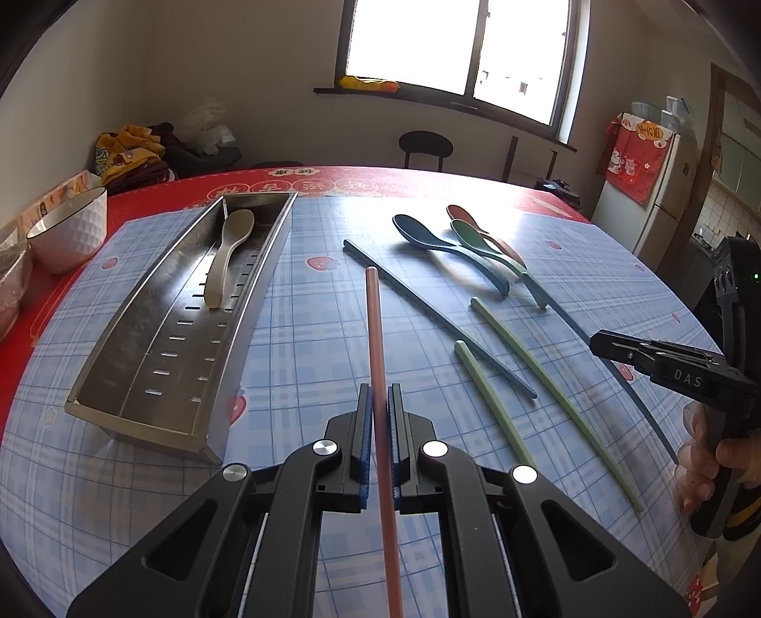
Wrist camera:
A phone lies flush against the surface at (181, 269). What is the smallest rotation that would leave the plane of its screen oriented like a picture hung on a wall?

1°

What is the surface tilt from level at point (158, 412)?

1°

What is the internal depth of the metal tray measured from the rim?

0.040 meters

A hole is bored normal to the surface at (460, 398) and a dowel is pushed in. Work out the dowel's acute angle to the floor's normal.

0°

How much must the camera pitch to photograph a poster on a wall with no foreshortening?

40°

